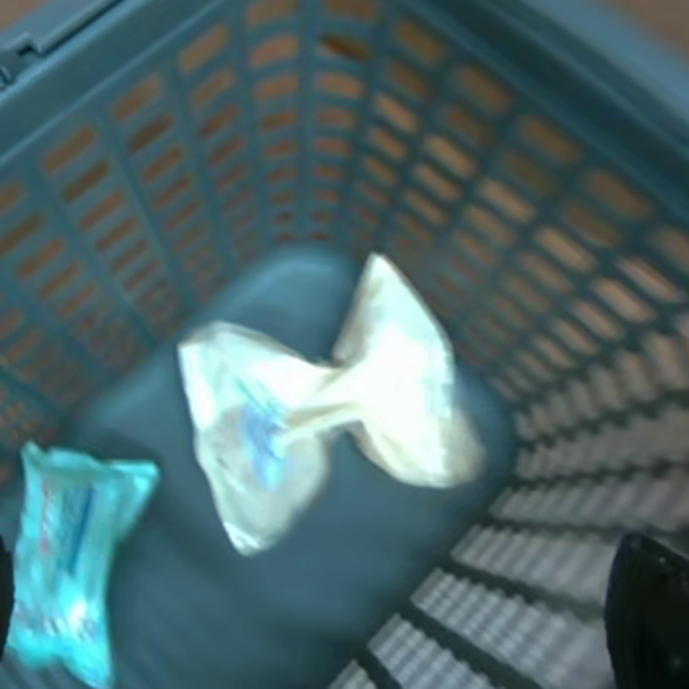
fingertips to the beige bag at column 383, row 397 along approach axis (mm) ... 260
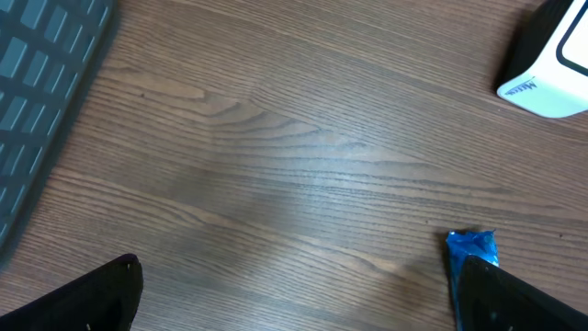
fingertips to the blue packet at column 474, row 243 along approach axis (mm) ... 192
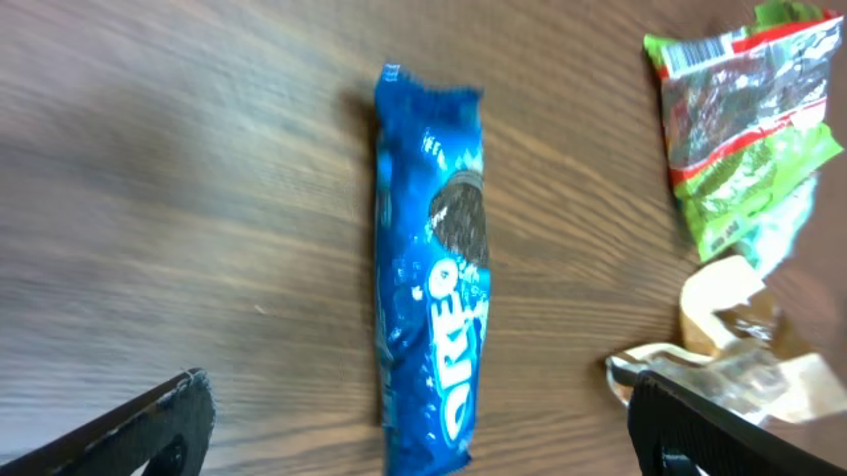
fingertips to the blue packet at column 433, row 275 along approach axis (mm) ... 88
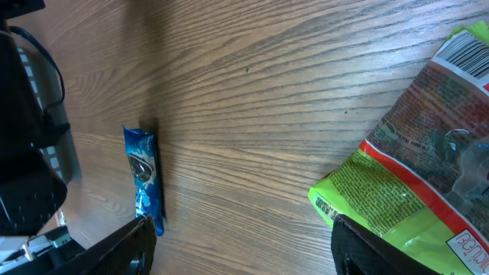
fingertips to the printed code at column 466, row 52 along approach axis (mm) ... 69
